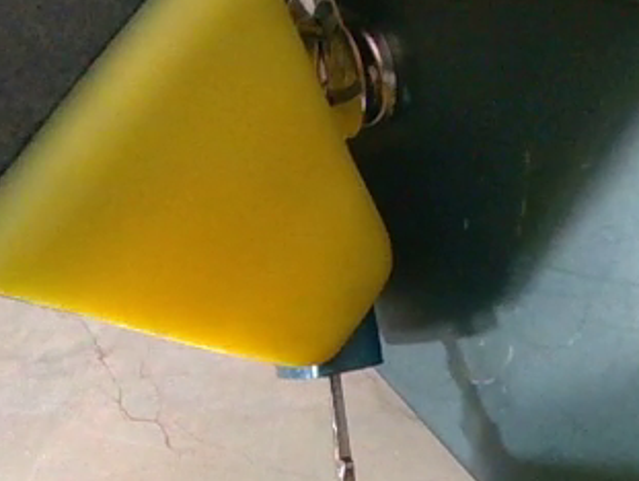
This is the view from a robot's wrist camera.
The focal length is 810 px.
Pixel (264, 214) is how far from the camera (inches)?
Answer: 2.8 inches
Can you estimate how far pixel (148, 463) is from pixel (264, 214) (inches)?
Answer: 6.0 inches
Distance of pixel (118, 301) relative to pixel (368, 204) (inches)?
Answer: 1.1 inches
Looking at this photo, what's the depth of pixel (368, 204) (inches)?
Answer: 3.2 inches
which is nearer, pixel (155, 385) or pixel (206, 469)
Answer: pixel (206, 469)
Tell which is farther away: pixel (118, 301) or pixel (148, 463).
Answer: pixel (148, 463)
